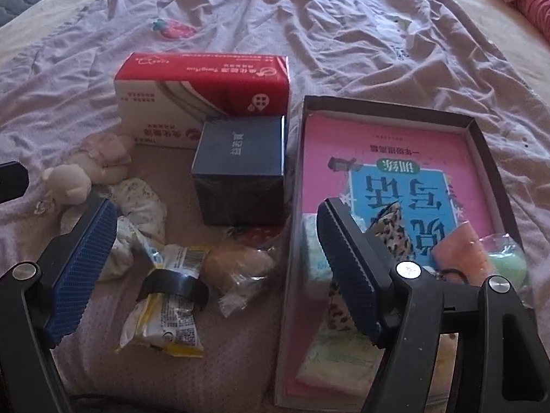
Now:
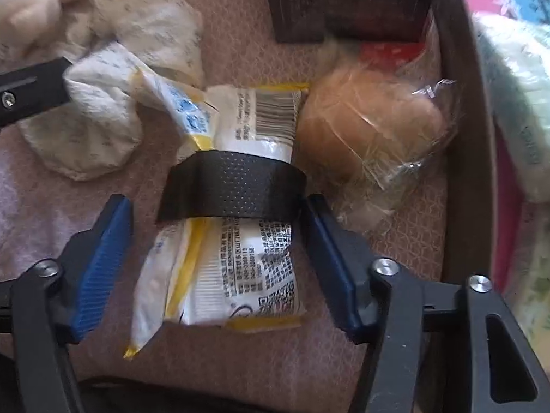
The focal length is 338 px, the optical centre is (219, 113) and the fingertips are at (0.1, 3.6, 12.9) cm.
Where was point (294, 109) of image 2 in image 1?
[203, 257]
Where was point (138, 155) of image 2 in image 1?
[130, 271]
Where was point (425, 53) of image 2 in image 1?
[282, 232]
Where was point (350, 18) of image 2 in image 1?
[241, 216]
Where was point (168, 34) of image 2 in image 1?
[150, 216]
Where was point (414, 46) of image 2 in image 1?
[278, 228]
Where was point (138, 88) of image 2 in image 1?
[133, 241]
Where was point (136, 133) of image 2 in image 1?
[130, 261]
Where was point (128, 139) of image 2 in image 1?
[126, 263]
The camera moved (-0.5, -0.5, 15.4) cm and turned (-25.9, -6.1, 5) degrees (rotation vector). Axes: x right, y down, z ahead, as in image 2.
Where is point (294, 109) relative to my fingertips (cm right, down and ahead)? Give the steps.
Same point in image 1: (203, 257)
Lens distortion: small
With the camera's turn undone = (203, 257) rotated by (25.9, 6.1, -5) degrees = (245, 96)
Shift in x = 245 - 294 = -49 px
Pixels from centre = 245 - 219 = 26 px
Depth = (focal length × move right - pixels from centre × move ahead) / shift = (338 × (-0.5) - 26 × 15.4) / (-49) = (-169 - 400.4) / (-49) = -569.4 / (-49) = 11.6 cm
Right of the camera = (x - centre x) × depth / focal length = (294 - 219) × 11.6 / 338 = 2.6 cm
Down from the camera = (y - centre y) × depth / focal length = (109 - 113) × 11.6 / 338 = -0.1 cm
Offset = (right, down, depth) - fingertips = (2.6, -0.1, 11.6) - (0.1, 3.6, 12.9) = (2.5, -3.7, -1.3) cm
Between the fingers? no
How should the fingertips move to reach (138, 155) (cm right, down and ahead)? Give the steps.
Same point in image 1: (130, 271)
Lens distortion: too large to triangulate
Depth ≈ 13.3 cm
Right of the camera = (x - centre x) × depth / focal length = (138 - 219) × 13.3 / 338 = -3.2 cm
Down from the camera = (y - centre y) × depth / focal length = (155 - 113) × 13.3 / 338 = 1.7 cm
Offset = (right, down, depth) - fingertips = (-3.2, 1.7, 13.3) - (0.1, 3.6, 12.9) = (-3.3, -1.9, 0.4) cm
Between the fingers? maybe
